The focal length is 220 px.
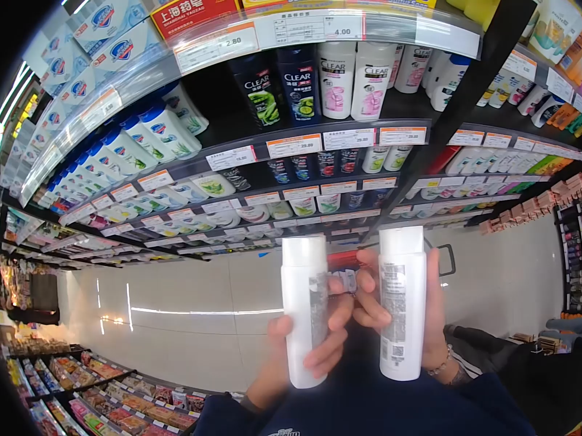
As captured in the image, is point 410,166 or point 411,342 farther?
point 410,166

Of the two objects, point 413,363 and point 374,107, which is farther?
point 374,107

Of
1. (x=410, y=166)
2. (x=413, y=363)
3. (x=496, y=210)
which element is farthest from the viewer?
(x=496, y=210)

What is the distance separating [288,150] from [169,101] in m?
0.243

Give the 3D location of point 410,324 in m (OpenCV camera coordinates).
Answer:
(0.115, 0.105, 0.178)

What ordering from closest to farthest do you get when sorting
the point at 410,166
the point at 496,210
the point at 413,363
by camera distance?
the point at 413,363 → the point at 410,166 → the point at 496,210

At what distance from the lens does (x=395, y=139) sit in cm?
36.3

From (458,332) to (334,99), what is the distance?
63.97 inches

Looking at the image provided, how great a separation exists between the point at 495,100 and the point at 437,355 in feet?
1.882

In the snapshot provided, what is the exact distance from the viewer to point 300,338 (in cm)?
19.7

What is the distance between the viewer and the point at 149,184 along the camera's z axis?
433mm

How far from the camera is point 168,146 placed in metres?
0.354

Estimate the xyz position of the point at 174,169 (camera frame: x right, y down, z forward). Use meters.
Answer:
(-0.242, -0.102, 0.408)

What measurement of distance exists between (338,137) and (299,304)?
0.290m

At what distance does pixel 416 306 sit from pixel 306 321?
0.358ft

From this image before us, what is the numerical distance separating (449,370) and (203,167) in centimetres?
57.2

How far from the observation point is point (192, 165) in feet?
1.340

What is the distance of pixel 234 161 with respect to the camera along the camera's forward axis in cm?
40.4

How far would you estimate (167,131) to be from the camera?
31.7 cm

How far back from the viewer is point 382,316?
0.193 metres

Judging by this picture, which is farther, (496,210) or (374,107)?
(496,210)

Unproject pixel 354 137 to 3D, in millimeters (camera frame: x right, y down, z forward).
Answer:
(109, -144, 366)

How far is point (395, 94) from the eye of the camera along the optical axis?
1.232 ft
